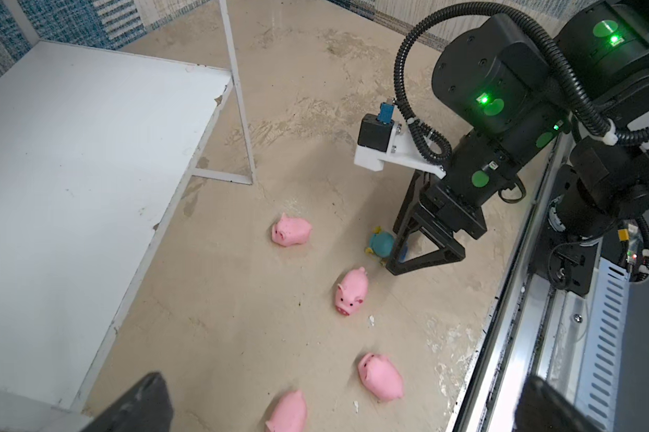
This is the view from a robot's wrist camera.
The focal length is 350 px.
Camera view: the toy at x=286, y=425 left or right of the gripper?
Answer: left
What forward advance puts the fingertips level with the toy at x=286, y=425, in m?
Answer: roughly 0.129 metres
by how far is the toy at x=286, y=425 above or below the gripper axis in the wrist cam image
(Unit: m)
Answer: 0.219 metres down
